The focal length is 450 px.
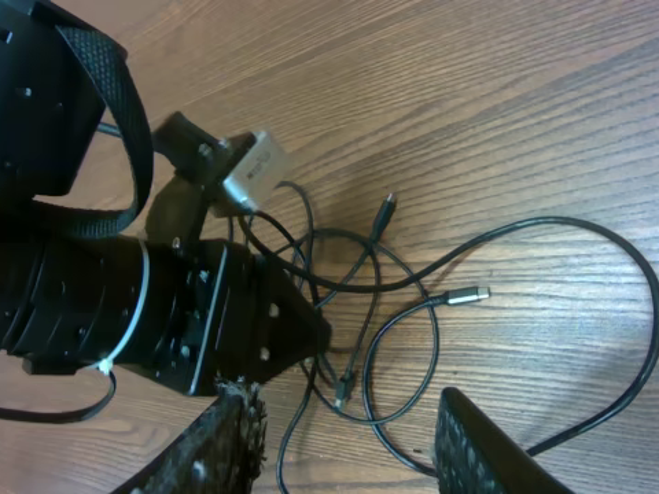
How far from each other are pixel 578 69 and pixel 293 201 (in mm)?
256

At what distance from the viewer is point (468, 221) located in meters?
0.323

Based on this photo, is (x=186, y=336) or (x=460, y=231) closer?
(x=186, y=336)

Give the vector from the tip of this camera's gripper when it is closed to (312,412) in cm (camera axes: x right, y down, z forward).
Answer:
(-1.9, 10.6, 28.5)

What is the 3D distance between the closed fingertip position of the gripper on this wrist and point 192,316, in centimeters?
12.2

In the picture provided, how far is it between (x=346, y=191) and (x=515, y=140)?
0.477ft

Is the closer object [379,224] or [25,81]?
[25,81]

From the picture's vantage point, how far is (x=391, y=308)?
350mm

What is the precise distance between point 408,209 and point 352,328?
0.355ft

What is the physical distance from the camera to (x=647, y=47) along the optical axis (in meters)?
0.269

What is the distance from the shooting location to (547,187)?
11.55 inches

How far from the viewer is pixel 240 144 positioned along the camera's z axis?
239 mm

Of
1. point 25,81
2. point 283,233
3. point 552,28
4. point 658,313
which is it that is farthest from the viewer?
point 283,233

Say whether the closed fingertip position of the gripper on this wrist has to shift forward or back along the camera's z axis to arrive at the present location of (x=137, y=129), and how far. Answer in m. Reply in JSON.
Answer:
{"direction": "forward", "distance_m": 0.077}

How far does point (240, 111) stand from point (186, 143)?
0.857 feet

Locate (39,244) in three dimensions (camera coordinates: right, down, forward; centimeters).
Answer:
(-10.7, -0.1, 17.0)

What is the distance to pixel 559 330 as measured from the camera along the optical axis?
0.910ft

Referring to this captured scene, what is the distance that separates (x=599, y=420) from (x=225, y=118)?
1.464 ft

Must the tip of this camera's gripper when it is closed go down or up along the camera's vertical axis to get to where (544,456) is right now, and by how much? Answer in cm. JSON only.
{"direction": "down", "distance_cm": 9.8}

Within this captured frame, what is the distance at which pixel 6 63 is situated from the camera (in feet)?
0.462

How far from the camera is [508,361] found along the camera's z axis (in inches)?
11.53

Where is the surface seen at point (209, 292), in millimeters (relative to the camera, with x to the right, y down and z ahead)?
(-51, 20, 195)

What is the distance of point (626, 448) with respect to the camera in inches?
9.77

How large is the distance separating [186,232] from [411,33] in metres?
0.271

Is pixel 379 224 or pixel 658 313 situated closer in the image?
pixel 658 313

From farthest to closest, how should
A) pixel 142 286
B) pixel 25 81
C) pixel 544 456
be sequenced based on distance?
pixel 544 456 > pixel 142 286 > pixel 25 81

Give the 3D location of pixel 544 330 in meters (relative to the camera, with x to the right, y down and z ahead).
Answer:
(0.140, 0.054, 0.283)
